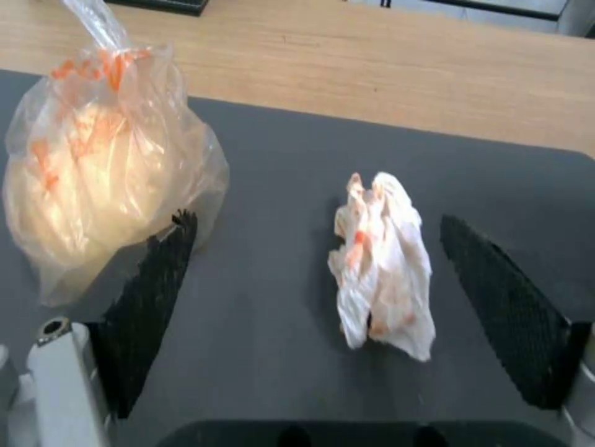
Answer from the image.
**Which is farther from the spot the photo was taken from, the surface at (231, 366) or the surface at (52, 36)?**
The surface at (52, 36).

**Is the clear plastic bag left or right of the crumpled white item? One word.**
Left

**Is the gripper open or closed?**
It is open

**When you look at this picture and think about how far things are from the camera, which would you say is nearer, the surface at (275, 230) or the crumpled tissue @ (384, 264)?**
The crumpled tissue @ (384, 264).

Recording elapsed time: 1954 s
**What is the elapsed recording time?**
1954 seconds

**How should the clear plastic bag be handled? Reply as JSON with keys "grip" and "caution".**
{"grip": "gentle", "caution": "avoid tearing the thin plastic"}

